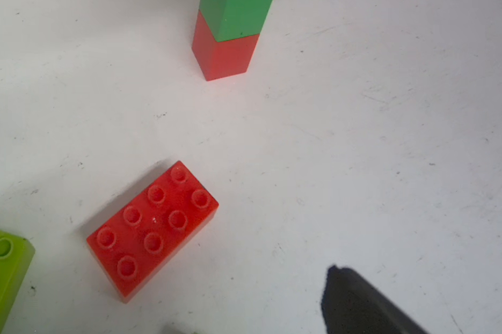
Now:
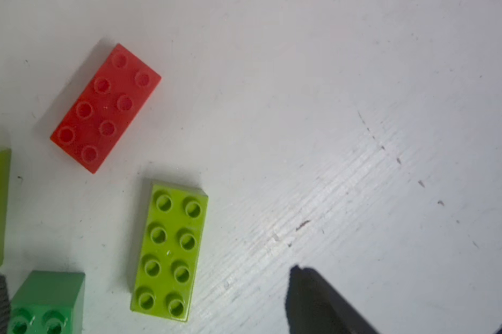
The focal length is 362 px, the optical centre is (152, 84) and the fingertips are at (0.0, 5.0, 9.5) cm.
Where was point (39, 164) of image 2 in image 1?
[60, 277]
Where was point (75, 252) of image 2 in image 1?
out of view
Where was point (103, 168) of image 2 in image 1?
[137, 298]
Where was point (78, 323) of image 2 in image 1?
out of view
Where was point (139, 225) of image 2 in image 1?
out of view
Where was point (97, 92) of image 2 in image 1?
[150, 200]
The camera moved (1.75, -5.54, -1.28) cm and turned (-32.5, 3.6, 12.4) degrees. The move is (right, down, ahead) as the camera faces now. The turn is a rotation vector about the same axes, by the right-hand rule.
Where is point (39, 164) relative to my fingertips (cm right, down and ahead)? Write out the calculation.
In image 1: (60, 277)
Lens distortion: small
With the camera's turn undone = (60, 277) rotated by (32.5, -3.6, -12.4) degrees = (66, 74)
Shift in y = 74 − 164 = -90 px
Pixels from centre = 74 − 84 = -10 px
Depth = (focal length × move down − pixels from centre × move ahead) ÷ shift = (362 × (-5.54) − (-10) × (-1.28)) ÷ (-90) = (-2005.48 − 12.8) ÷ (-90) = -2018.28 ÷ (-90) = 22.4 cm
Right of the camera ≈ -7.0 cm
Down from the camera ≈ 4.6 cm
Offset = (right, down, depth) − fingertips = (-7.0, 4.6, 22.4) − (0.0, 5.0, 9.5) = (-7.0, -0.4, 12.9) cm
If I closed now, would that point be between the fingertips? no
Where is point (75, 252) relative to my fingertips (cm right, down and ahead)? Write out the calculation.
In image 1: out of view, so can't triangulate
Depth ≈ 21.3 cm
Right of the camera ≈ -4.5 cm
Down from the camera ≈ 9.3 cm
Offset = (right, down, depth) − fingertips = (-4.5, 9.3, 21.3) − (0.0, 5.0, 9.5) = (-4.5, 4.3, 11.8) cm
If I closed now, would that point be between the fingertips? no
